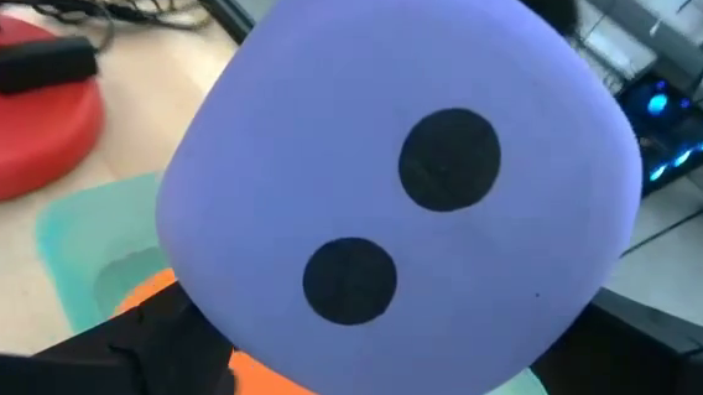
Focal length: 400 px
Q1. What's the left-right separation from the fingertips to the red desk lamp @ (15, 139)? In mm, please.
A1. Left by 204 mm

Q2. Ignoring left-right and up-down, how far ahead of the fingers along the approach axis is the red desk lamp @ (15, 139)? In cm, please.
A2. 13.9 cm

